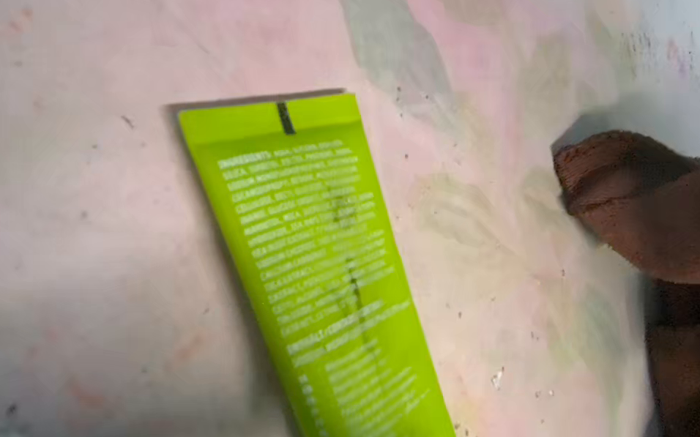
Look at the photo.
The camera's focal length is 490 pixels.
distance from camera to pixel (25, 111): 0.083 m
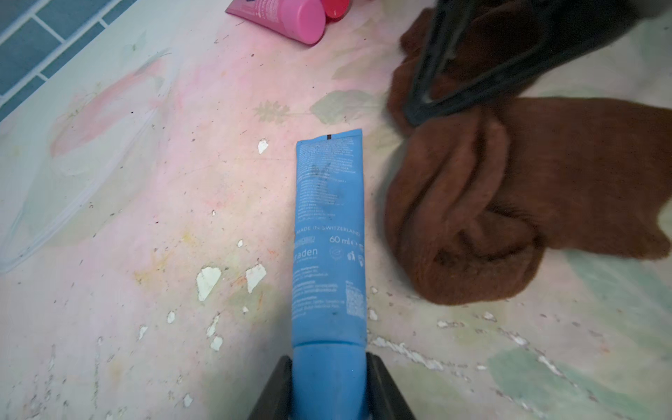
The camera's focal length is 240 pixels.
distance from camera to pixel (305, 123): 0.171 m
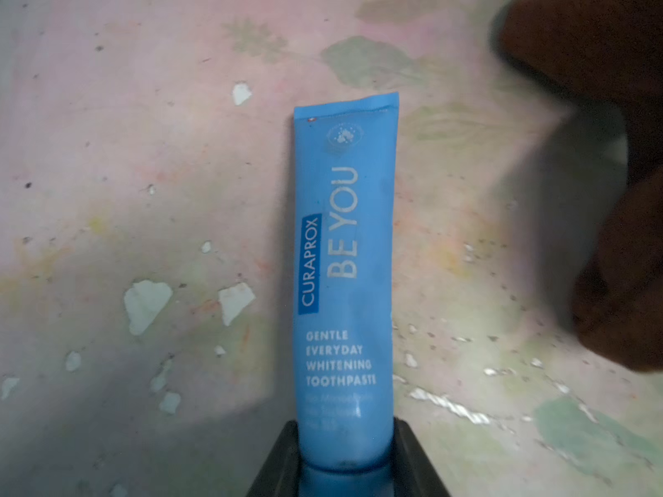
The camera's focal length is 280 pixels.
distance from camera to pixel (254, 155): 0.129 m
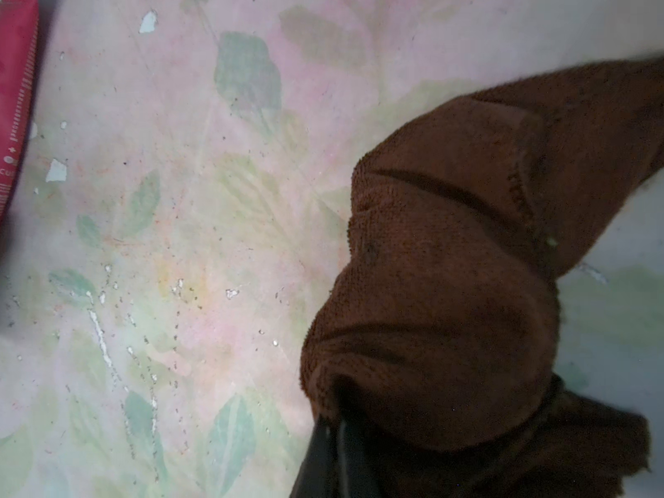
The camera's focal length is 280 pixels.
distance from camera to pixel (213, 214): 0.141 m
